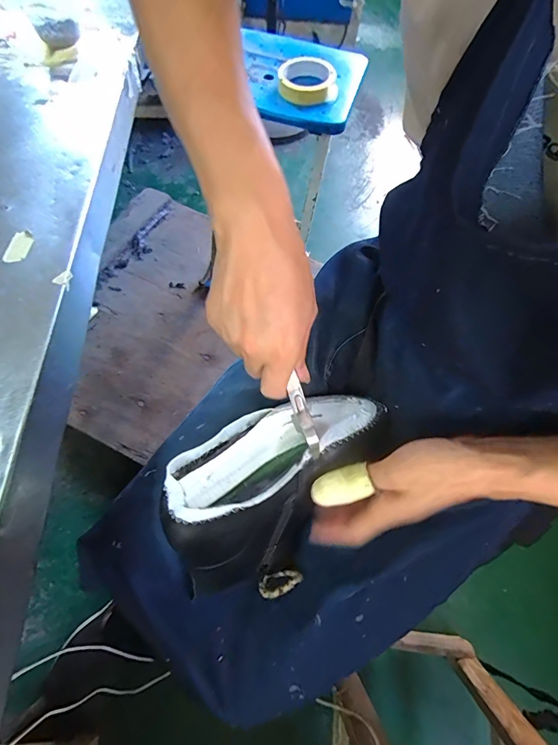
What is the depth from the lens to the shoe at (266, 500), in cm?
36.7
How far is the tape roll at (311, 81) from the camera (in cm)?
64.9
